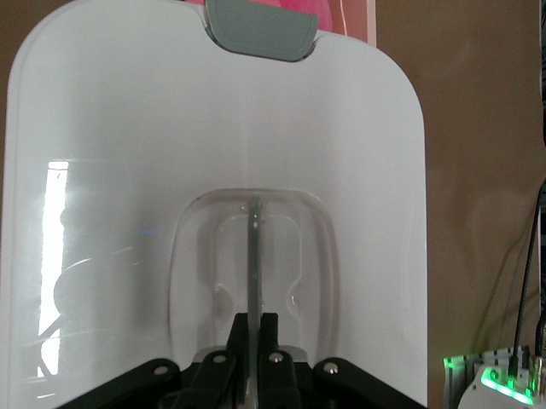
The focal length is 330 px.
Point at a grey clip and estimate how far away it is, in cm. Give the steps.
Pixel: (247, 27)
Endpoints: (208, 21), (313, 38)
Apparent size = sqrt((313 - 208)^2 + (38 - 21)^2) = 106 px
True size: about 6.6 cm
Distance from the camera = focal length * true size / apparent size = 330 * 6.6 / 106 = 20.5 cm
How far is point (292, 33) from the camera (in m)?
0.21
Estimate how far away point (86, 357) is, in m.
0.17
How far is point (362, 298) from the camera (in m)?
0.21
